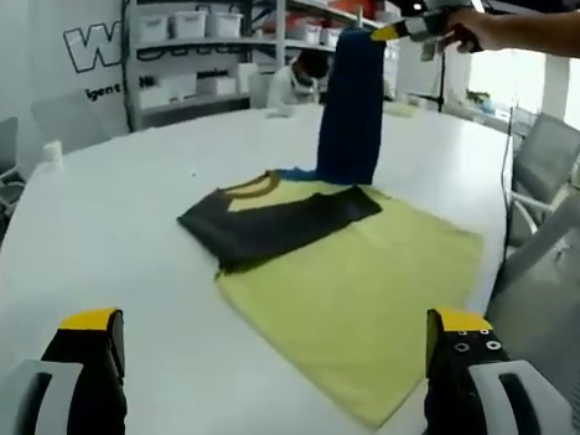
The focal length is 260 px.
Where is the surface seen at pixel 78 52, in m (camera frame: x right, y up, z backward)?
(-1.934, 1.456, -1.446)

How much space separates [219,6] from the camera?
2.197 meters

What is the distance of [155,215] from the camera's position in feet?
1.359

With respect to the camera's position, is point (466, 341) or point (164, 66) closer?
point (466, 341)

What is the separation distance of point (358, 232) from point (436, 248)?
12.8 centimetres

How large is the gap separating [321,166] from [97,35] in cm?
260.2

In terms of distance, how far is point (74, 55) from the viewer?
4.692 feet

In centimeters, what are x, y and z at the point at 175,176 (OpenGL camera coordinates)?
(-25.8, 8.9, -54.9)

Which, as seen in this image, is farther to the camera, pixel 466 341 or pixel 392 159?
pixel 392 159

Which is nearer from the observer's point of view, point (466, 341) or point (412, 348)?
point (466, 341)

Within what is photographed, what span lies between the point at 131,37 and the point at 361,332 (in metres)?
2.195

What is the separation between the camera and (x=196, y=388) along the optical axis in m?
0.186

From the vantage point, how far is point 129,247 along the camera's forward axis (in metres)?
0.338

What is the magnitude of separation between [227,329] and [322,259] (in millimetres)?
154

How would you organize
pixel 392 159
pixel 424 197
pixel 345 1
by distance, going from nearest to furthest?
1. pixel 424 197
2. pixel 392 159
3. pixel 345 1

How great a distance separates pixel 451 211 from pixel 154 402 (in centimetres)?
54.7

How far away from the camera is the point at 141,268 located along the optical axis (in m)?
0.307

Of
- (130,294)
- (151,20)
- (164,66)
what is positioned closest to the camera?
(130,294)

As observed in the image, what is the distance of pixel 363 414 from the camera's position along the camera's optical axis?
0.171 meters

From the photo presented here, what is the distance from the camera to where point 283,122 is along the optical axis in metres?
1.014

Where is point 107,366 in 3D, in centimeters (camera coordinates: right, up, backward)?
(-5.8, -5.0, -6.0)

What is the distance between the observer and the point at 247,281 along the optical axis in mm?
303

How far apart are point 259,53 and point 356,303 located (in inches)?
129.49
